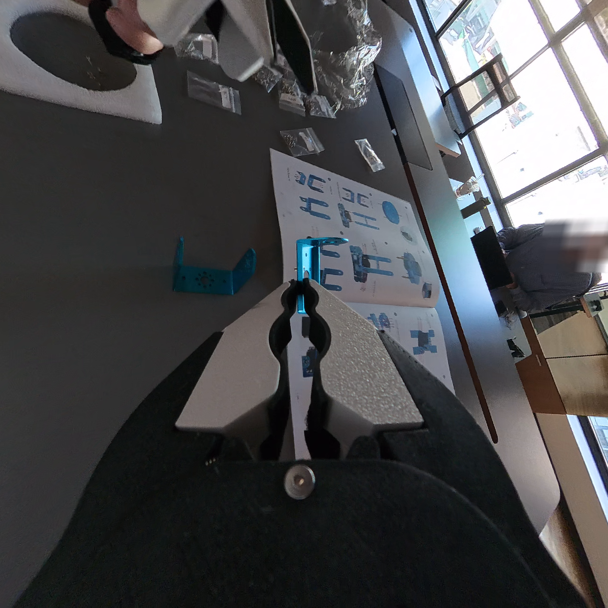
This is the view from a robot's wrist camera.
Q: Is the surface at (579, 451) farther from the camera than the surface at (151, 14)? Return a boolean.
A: True
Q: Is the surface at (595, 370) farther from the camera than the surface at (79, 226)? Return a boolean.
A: True
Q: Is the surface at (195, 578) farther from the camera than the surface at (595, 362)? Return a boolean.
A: False
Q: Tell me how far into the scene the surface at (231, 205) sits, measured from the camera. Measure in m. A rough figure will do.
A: Approximately 0.28 meters
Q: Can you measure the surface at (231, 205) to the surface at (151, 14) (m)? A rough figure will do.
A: Approximately 0.16 meters
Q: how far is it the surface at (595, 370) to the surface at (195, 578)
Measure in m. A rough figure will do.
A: Approximately 4.04 meters
